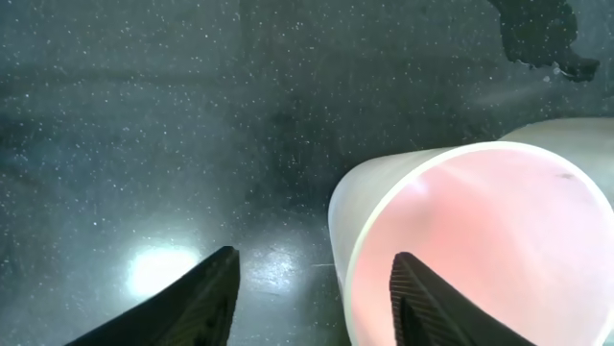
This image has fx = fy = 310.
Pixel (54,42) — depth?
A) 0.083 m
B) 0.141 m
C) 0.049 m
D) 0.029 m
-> B) 0.141 m
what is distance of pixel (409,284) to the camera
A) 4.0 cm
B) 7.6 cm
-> B) 7.6 cm
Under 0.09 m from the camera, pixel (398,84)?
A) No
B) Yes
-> A) No
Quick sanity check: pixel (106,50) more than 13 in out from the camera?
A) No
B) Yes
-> A) No
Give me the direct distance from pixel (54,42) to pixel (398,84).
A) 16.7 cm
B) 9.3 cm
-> A) 16.7 cm
